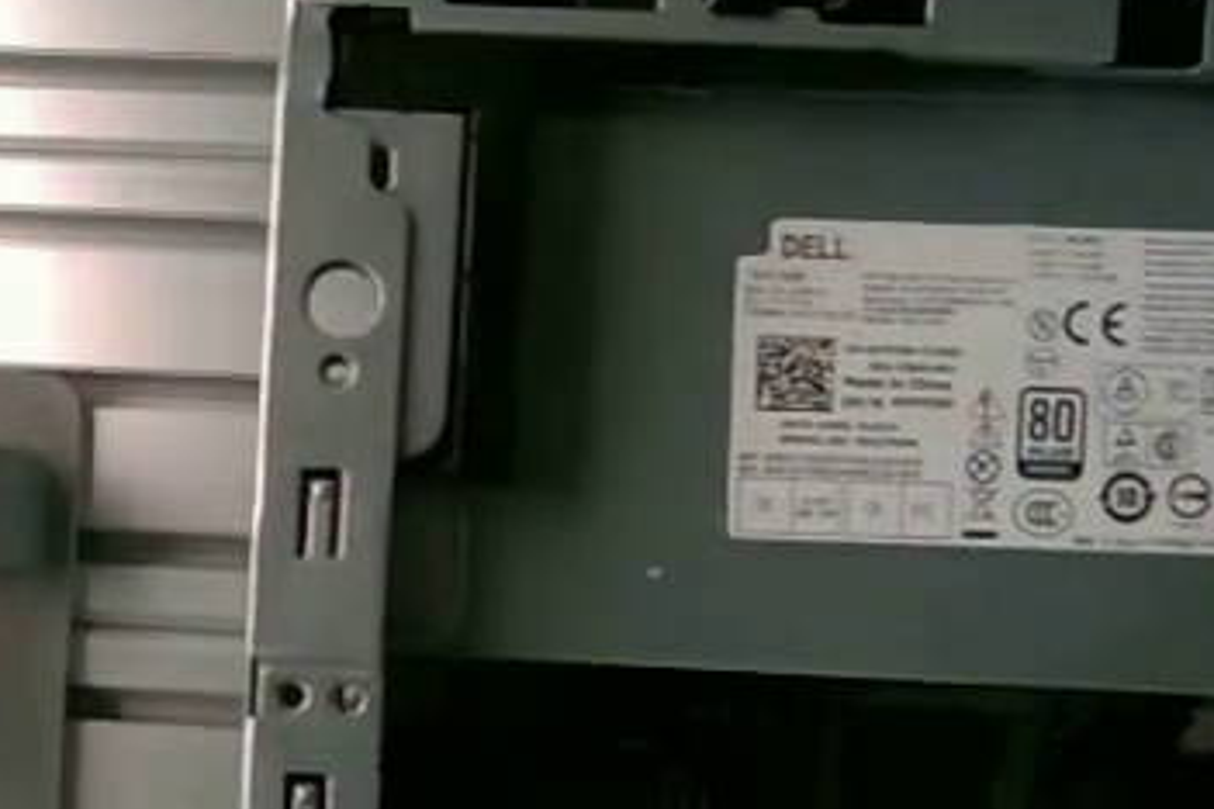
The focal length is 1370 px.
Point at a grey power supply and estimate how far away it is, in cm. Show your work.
Location: (945, 392)
Edges: (914, 681), (943, 90)
Size in pixels = sqrt((943 - 914)^2 + (681 - 90)^2) = 592 px
True size ≈ 7.8 cm
Depth = focal length * true size / size in pixels = 1370 * 7.8 / 592 = 18.1 cm
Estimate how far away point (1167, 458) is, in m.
0.180
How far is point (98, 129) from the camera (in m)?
0.344
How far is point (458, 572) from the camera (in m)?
0.184
